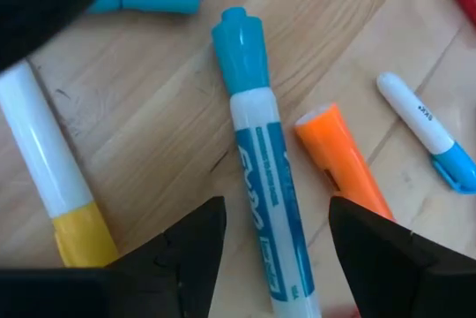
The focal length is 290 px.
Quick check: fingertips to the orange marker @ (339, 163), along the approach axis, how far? 0.007 meters.
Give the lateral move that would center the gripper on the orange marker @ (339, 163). Right: 0.023 meters.
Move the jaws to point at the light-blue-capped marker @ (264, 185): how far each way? Left: 0.006 meters; up: 0.016 meters.
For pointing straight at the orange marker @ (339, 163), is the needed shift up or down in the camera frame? Up.
